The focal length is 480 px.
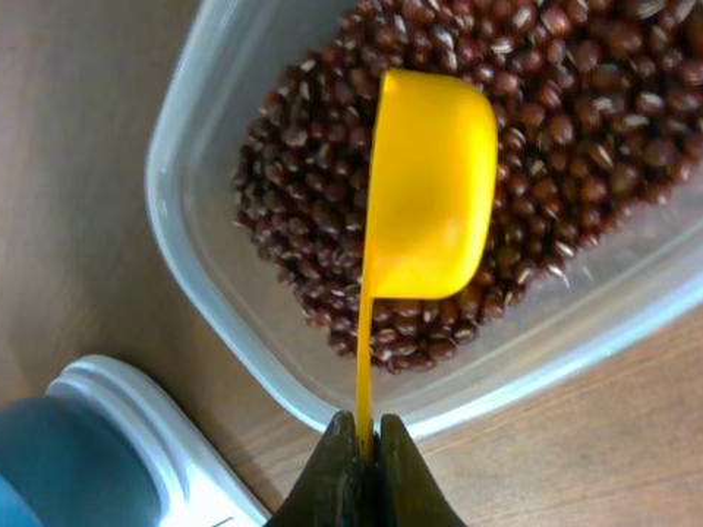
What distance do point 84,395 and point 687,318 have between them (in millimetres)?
349

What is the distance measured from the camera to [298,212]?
0.157 meters

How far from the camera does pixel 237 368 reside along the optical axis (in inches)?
11.54

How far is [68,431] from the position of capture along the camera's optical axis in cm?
30.2

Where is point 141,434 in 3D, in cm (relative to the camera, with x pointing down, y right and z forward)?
(11.4, -14.0, 32.3)

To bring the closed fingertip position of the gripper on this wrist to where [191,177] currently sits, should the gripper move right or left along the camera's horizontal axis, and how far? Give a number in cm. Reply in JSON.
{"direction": "left", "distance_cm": 5.4}

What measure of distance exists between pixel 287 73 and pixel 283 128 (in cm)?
1.6

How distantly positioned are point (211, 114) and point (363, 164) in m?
0.045

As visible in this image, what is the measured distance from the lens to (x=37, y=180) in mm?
335

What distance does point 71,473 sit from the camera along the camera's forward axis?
0.285m

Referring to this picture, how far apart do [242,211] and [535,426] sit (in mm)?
148

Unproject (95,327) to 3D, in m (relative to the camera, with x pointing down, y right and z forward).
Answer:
(0.049, -0.195, 0.371)

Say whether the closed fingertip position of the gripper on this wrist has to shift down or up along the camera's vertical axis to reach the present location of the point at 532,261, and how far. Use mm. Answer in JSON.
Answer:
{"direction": "up", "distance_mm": 35}

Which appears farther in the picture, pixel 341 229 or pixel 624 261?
pixel 341 229

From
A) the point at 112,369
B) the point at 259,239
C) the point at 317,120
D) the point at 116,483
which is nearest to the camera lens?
the point at 317,120

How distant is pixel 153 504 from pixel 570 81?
1.139 ft

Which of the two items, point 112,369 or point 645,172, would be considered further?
point 112,369

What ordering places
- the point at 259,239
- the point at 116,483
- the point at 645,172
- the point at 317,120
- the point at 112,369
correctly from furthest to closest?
the point at 112,369, the point at 116,483, the point at 259,239, the point at 317,120, the point at 645,172

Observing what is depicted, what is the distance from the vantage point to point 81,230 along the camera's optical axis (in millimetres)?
329

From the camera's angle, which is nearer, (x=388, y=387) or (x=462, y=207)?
(x=462, y=207)

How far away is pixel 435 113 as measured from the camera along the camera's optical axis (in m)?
0.108

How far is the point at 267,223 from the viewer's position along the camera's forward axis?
0.527ft

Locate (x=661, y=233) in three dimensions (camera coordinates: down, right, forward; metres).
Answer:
(-0.007, 0.074, 0.109)

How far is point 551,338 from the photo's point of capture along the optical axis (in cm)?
10.5

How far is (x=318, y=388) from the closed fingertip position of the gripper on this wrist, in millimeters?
63

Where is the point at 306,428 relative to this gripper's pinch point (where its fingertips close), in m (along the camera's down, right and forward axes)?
(0.062, -0.030, 0.185)
